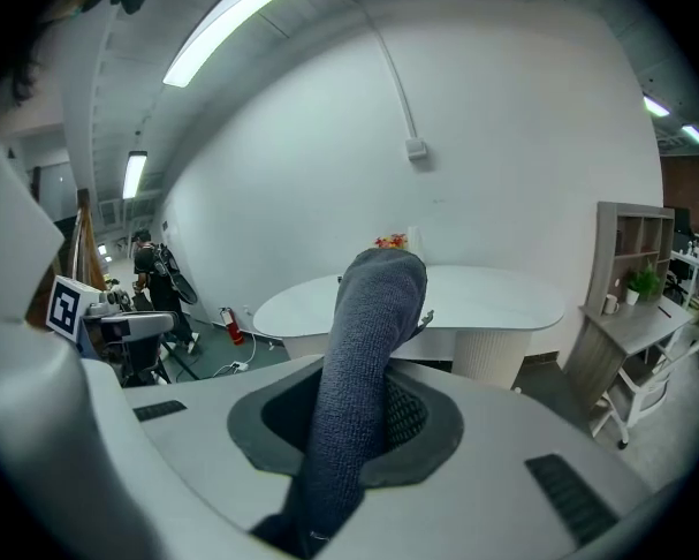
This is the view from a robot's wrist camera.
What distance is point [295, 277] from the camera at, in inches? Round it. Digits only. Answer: 50
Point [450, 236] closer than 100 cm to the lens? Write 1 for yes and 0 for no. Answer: 1
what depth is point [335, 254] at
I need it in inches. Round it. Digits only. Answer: 42
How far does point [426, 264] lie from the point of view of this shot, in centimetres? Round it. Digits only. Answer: 87
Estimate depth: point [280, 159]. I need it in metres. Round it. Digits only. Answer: 0.96
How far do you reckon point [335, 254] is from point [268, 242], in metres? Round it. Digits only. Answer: 0.58
